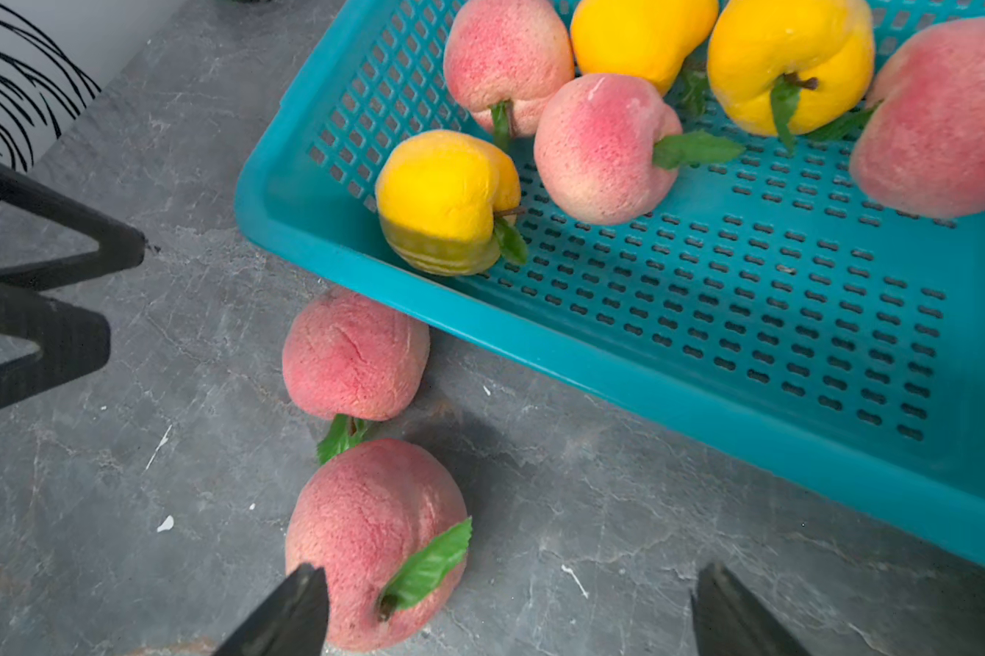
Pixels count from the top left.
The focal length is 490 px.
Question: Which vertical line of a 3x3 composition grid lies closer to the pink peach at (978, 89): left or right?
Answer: right

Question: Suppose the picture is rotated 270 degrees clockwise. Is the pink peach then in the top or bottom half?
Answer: top

